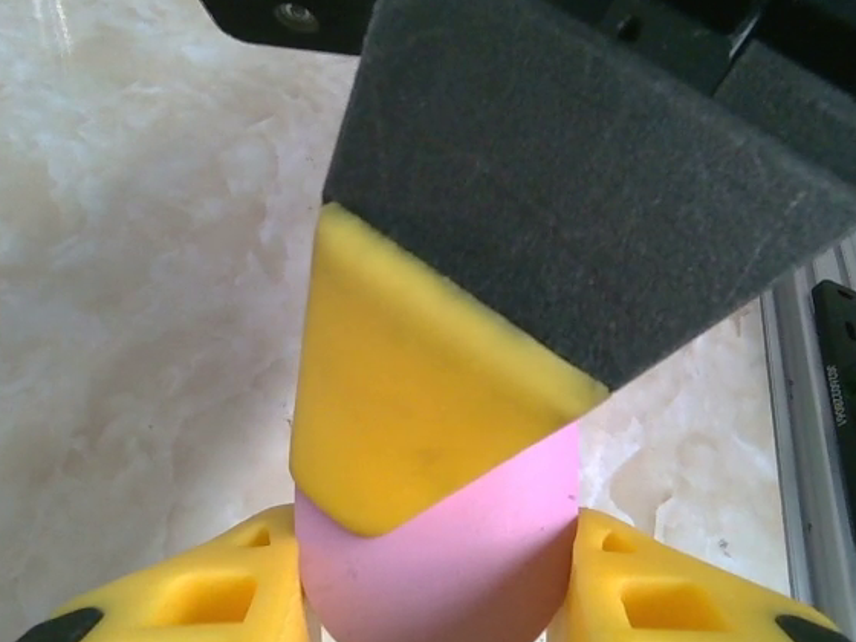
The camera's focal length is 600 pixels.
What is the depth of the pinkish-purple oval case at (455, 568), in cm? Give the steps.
Real span ~ 3.6 cm
Opposite edges: (310, 602), (572, 541)
Apparent span = sqrt((572 - 310)**2 + (602 - 541)**2) = 269 px
Depth = focal length * real span / apparent span = 600 * 3.6 / 269 = 8.0 cm
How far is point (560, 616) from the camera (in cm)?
8.1
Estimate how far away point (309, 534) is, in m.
0.08
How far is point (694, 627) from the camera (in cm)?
6.8
